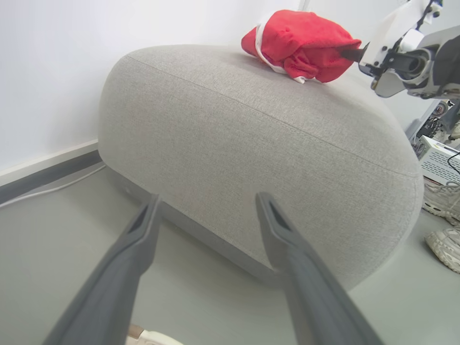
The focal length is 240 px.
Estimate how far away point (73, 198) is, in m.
0.549
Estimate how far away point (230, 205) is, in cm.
36.5
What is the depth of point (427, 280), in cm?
60.3
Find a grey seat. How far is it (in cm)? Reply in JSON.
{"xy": [251, 139], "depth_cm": 32.3}
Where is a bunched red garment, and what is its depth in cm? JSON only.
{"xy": [304, 42], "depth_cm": 34.0}
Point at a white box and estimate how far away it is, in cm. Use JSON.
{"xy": [447, 166], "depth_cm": 105.4}
